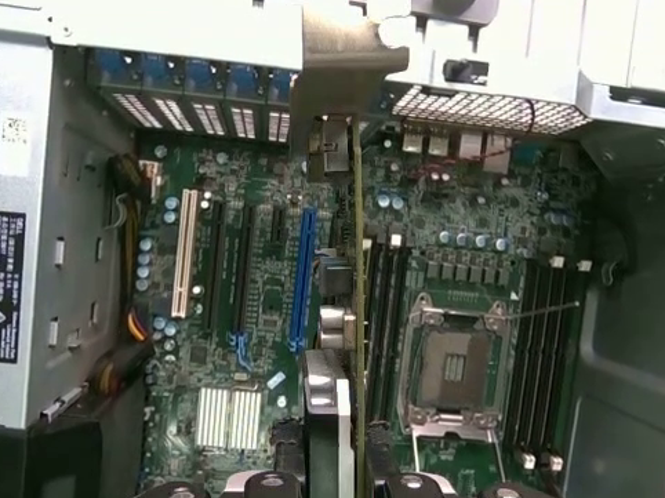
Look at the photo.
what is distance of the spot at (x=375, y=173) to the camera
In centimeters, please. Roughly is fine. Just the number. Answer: 38
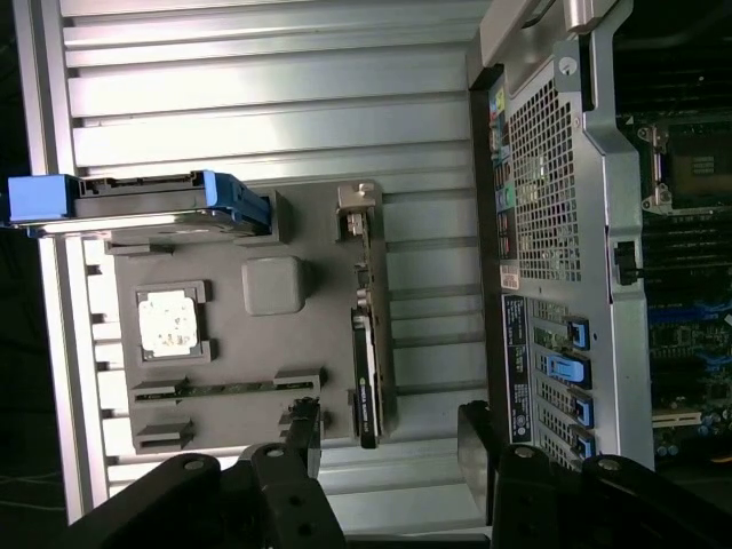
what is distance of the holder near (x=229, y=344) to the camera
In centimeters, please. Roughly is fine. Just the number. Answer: 36
